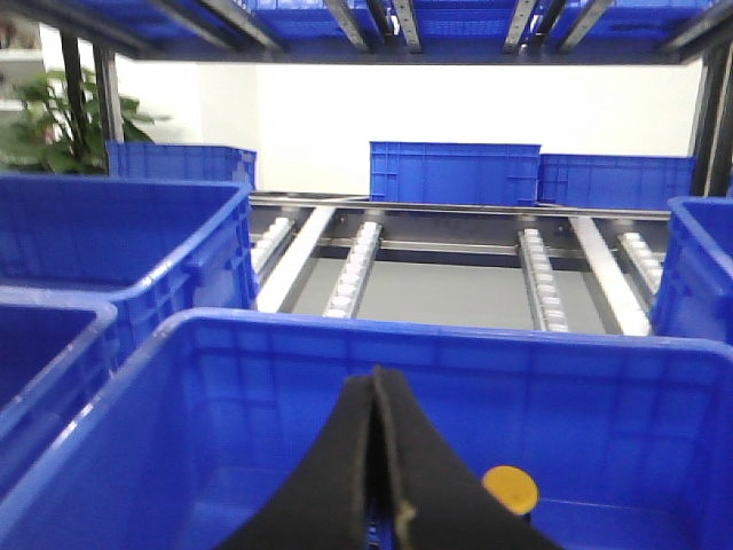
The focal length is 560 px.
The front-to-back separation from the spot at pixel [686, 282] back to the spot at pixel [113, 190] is 7.7 inches.
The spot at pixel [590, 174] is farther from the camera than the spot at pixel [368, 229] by 25.8 inches.
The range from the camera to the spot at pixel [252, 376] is 18.5 inches.
